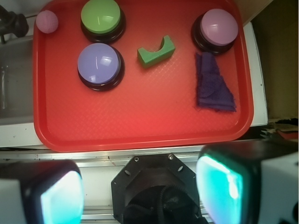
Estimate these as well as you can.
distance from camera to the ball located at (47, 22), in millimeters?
It's about 272 millimeters away.

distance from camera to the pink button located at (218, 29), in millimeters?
It's about 288 millimeters away.

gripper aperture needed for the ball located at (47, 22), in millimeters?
Best guess: 41 millimeters.

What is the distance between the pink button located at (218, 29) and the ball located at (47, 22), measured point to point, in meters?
I get 0.328 meters.

